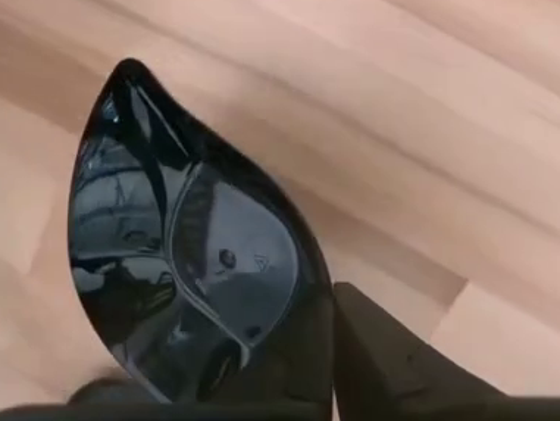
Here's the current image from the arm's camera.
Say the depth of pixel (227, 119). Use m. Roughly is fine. 0.17 meters
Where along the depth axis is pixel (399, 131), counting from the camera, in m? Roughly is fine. 0.16 meters
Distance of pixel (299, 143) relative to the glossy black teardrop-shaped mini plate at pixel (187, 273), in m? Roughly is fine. 0.06 meters
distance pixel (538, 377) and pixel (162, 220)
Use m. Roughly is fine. 0.14 meters
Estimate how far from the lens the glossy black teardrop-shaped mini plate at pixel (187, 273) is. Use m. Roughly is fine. 0.13 meters
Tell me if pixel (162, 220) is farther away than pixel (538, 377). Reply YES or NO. NO
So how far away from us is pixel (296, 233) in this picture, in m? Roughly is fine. 0.12 meters
